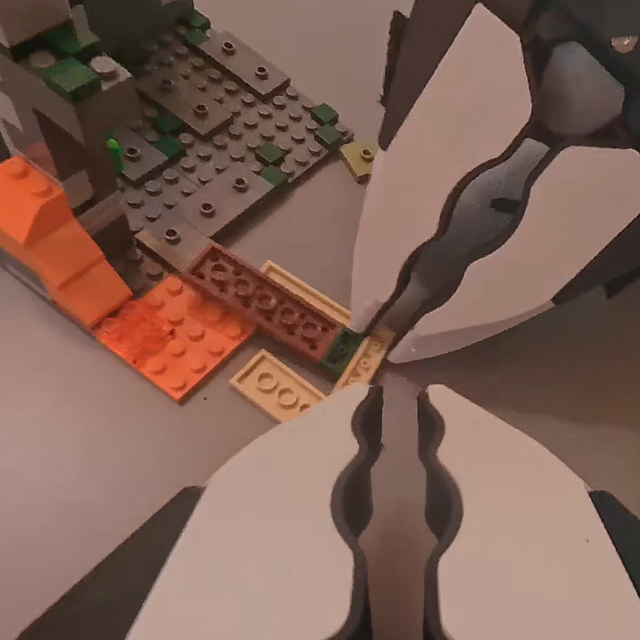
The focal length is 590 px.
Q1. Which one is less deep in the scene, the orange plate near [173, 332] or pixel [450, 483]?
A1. pixel [450, 483]

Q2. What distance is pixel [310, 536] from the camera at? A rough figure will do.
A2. ~81 mm

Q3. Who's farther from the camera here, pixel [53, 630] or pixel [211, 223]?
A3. pixel [211, 223]

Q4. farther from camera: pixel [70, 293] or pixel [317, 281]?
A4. pixel [317, 281]

